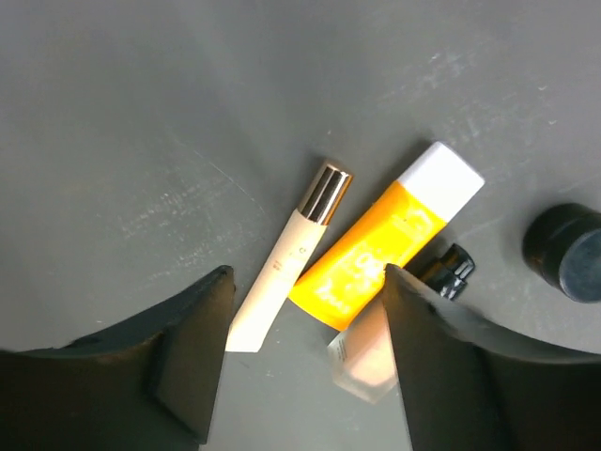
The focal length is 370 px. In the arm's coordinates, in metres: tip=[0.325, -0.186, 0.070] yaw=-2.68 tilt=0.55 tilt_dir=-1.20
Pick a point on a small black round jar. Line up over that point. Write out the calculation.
Small black round jar: at (563, 249)
Spot straight below the gripper: (304, 240)
Gap right in the image ≈ 0.131 m
Gap up in the image ≈ -0.005 m
Image right, in the arm's axes = (cos(yaw), sin(yaw)) = (cos(-2.68), sin(-2.68)) = (-0.895, -0.445)
Image up, in the arm's axes = (-sin(yaw), cos(yaw)) = (0.445, -0.895)
Move = gap right × image right + gap up × image up = 0.131 × (-0.895, -0.445) + (-0.005) × (0.445, -0.895) = (-0.119, -0.054) m
Goal = tip + move = (0.325, -0.186) + (-0.119, -0.054) = (0.206, -0.240) m
Length of the move = √((-0.119)² + (-0.054)²) = 0.131 m
Lined up before the move (within 0.02 m)? 0.131 ≥ 0.02, so no
